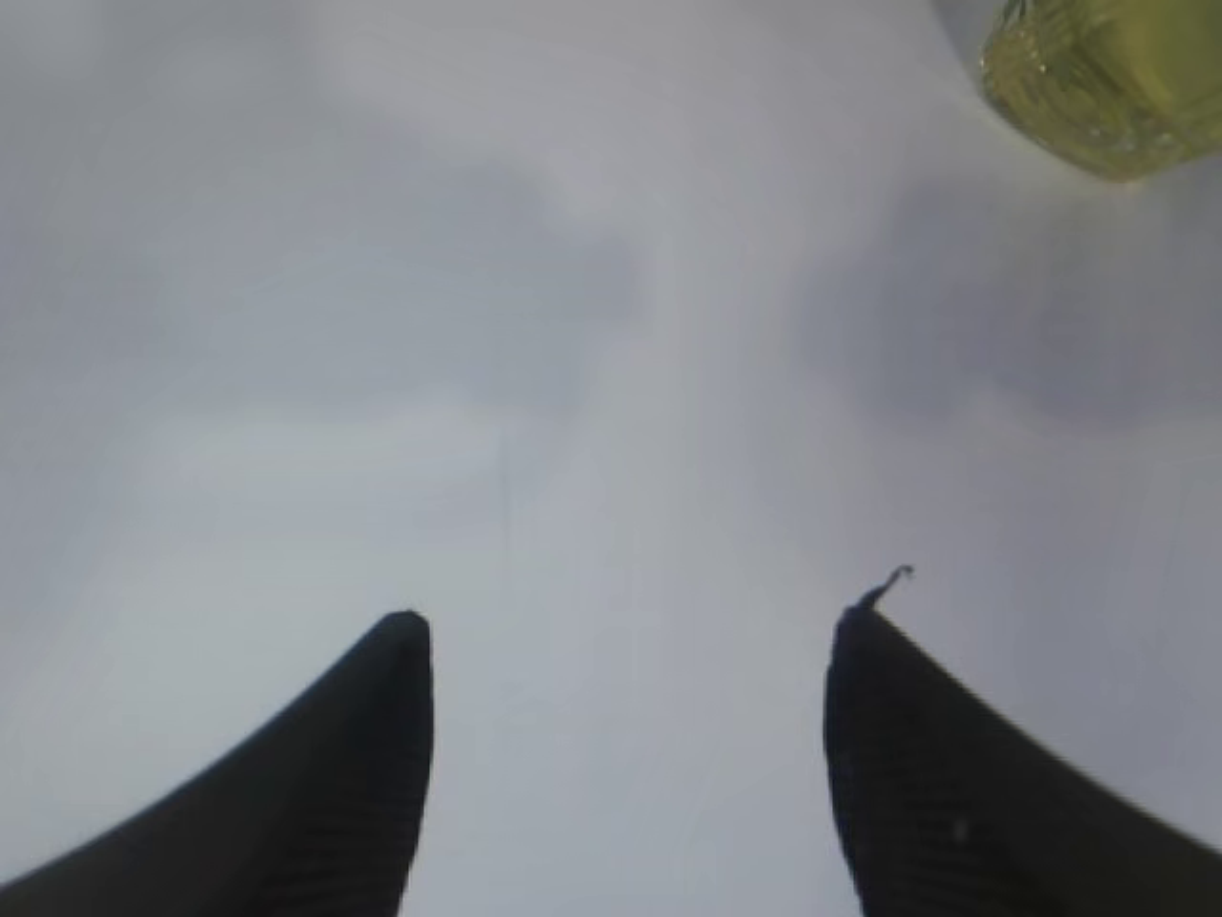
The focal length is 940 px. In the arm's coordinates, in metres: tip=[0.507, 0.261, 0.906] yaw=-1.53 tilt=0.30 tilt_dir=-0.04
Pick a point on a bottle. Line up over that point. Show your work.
Bottle: at (1110, 81)
Where the gripper would land: (609, 509)
Offset right in the picture ≈ 0.112 m
Offset up in the picture ≈ 0.106 m
Picture right, in the arm's axes = (cos(yaw), sin(yaw)) = (cos(-1.53), sin(-1.53)) = (0.041, -0.999)
Picture up, in the arm's axes = (-sin(yaw), cos(yaw)) = (0.999, 0.041)
Move = offset right · picture right + offset up · picture up = 0.112 · (0.041, -0.999) + 0.106 · (0.999, 0.041) = (0.110, -0.108) m
Goal = tip + move = (0.507, 0.261) + (0.110, -0.108) = (0.617, 0.153) m
Distance to move = √(0.110² + (-0.108)²) = 0.154 m
Lined up to begin with (within 0.02 m)? 0.154 ≥ 0.02, so no
